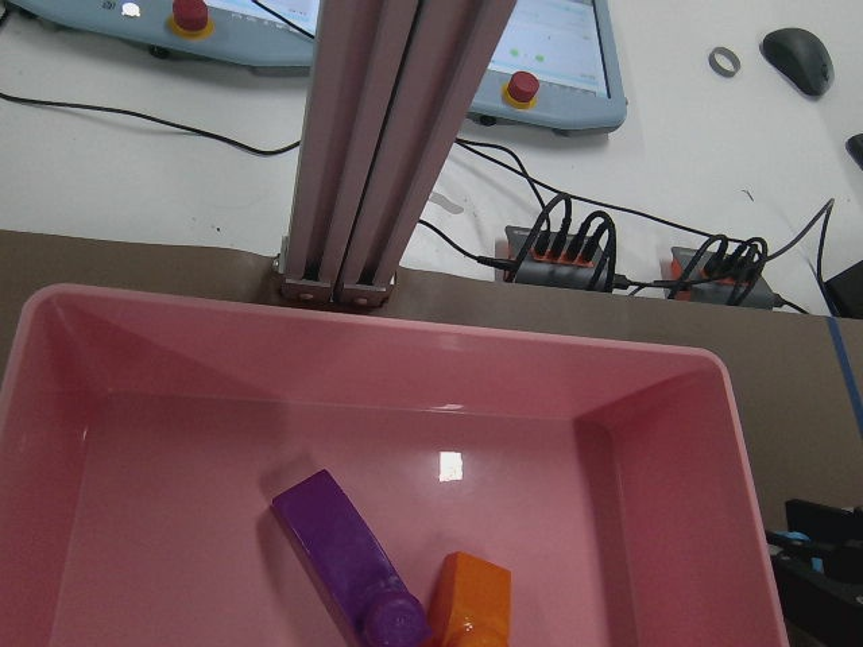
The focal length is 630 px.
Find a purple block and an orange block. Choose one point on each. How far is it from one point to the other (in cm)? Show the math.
Purple block: at (372, 607), depth ≈ 27.0 cm
Orange block: at (468, 612), depth ≈ 29.8 cm
Offset across the image ≈ 4.5 cm
Depth offset = 29.8 − 27.0 = 2.8 cm
Total distance = √(offset across the image² + depth offset²) = √(4.5² + 2.8²) = 5.3 cm
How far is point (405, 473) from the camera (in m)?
0.35
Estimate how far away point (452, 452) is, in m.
0.37
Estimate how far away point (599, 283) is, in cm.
53.1
